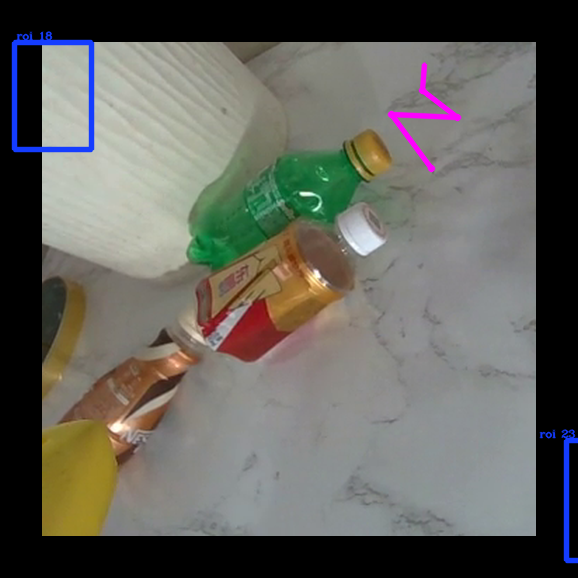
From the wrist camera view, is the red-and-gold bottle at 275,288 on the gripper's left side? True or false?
true
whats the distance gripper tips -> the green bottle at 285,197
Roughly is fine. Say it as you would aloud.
eleven inches
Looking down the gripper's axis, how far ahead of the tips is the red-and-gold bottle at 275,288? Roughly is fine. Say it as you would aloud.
nine inches
